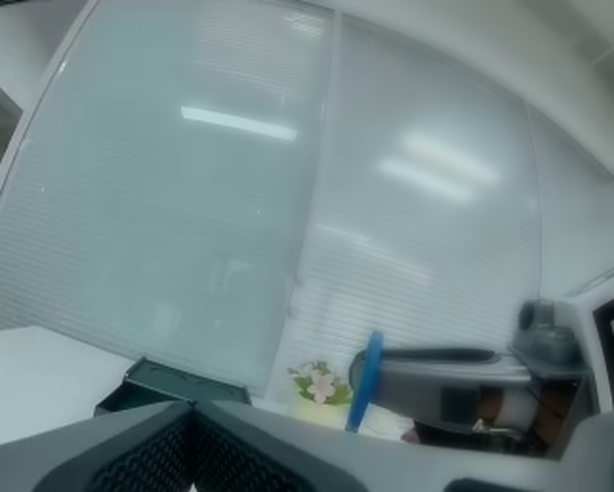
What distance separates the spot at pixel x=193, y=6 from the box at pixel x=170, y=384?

About 59.1 inches.

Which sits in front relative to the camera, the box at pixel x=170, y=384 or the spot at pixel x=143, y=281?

The box at pixel x=170, y=384.

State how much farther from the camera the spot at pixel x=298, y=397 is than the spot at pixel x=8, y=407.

About 18.1 inches.

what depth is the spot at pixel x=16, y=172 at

About 27.3 inches.

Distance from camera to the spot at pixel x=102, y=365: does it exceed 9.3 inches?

Yes.

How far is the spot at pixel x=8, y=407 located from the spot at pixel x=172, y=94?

About 42.7 inches.

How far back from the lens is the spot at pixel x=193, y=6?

About 40.7 inches.

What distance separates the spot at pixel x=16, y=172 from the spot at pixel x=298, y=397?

About 49.3 inches.

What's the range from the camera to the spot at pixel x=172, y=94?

About 36.4 inches.

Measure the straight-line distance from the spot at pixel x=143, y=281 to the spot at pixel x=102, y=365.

About 11.6 inches.

